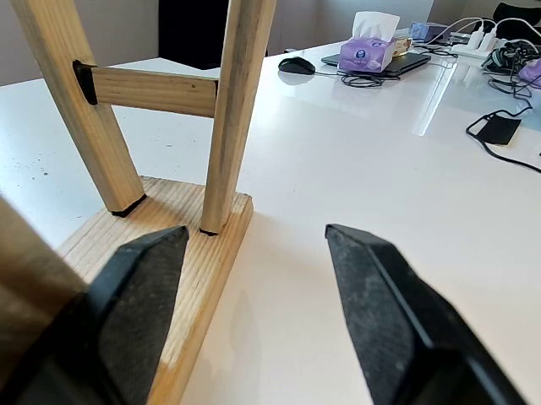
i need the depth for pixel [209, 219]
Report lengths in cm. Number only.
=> 19.7
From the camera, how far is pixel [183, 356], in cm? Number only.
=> 13.4
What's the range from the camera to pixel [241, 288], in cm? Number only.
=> 19.5
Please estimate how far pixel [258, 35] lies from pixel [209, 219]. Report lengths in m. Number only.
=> 0.122
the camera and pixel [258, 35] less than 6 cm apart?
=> no
